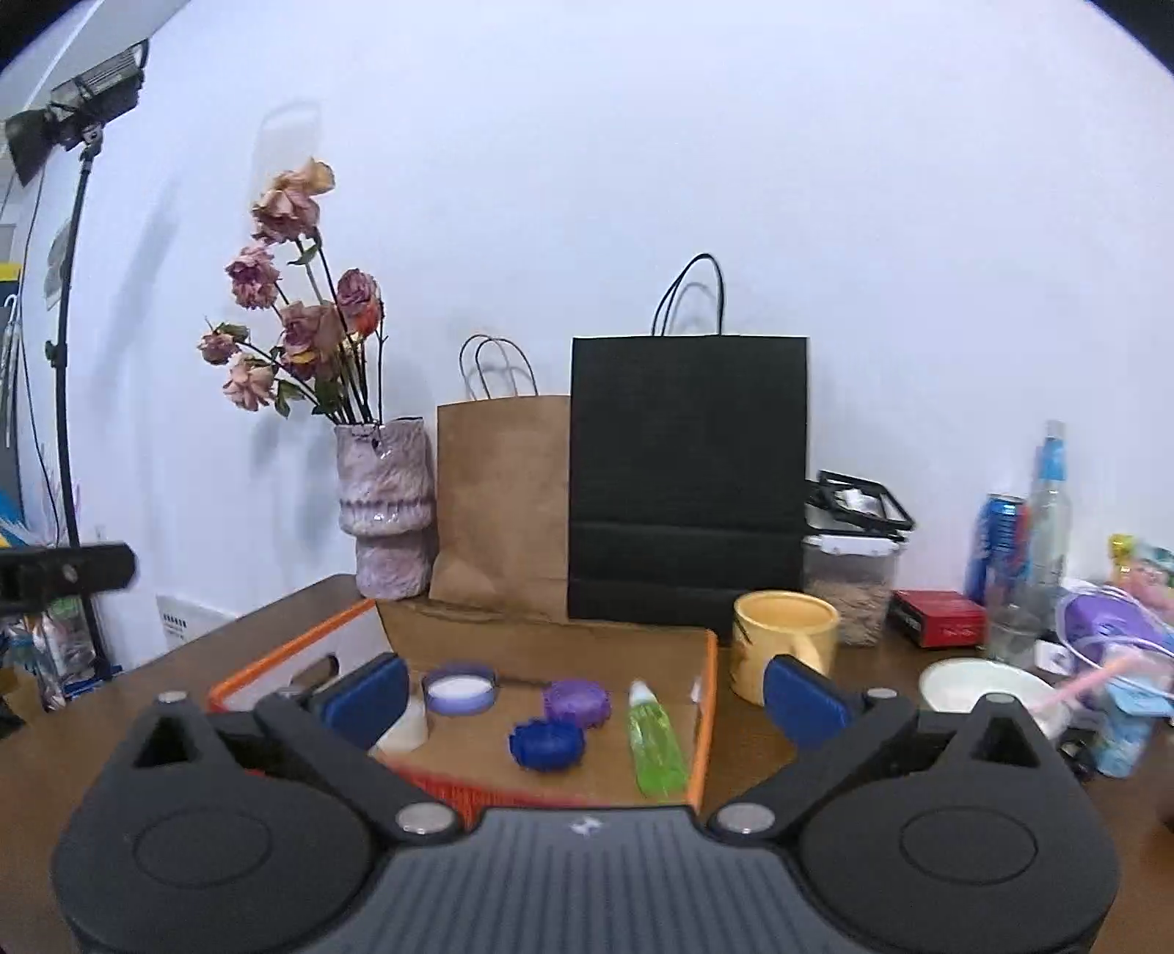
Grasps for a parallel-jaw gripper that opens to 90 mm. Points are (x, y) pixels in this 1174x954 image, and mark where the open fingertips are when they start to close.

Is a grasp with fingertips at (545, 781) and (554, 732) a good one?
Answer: Yes

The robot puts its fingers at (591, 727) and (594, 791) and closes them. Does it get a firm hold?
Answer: No

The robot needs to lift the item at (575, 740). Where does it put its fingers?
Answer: [[495, 748], [602, 748]]

